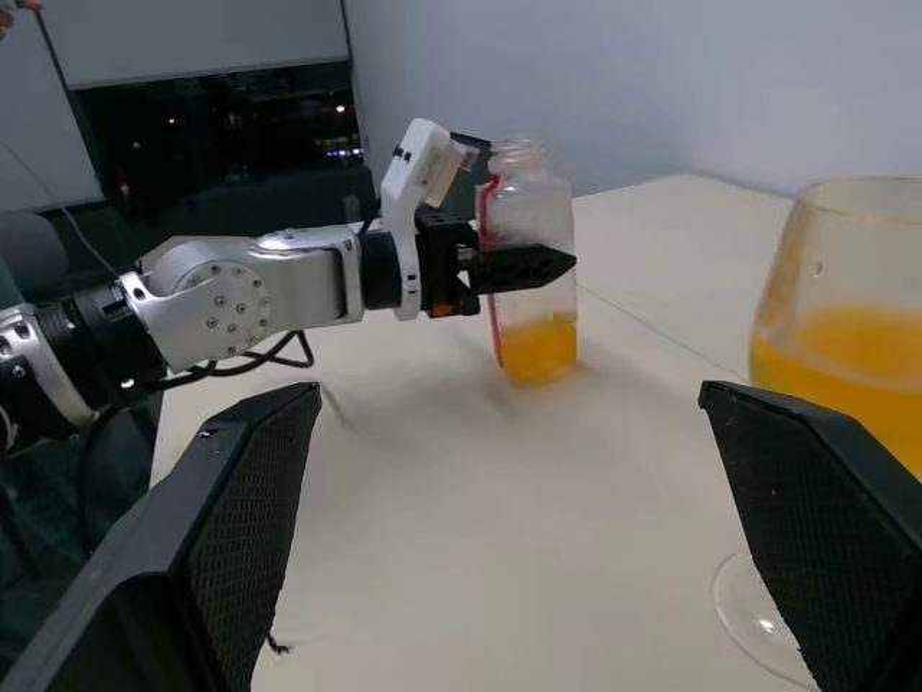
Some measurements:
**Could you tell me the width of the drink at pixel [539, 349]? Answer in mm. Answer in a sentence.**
The true width of the drink at pixel [539, 349] is 55 millimeters.

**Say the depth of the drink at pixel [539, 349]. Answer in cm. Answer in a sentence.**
In camera coordinates, the drink at pixel [539, 349] has a depth of 38.9 centimeters.

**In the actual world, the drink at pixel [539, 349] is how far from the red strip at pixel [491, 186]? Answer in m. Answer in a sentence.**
The real-world distance between the drink at pixel [539, 349] and the red strip at pixel [491, 186] is approximately 0.115 meters.

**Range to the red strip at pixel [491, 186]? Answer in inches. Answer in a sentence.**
The red strip at pixel [491, 186] appears at a camera distance of 13.5 inches.

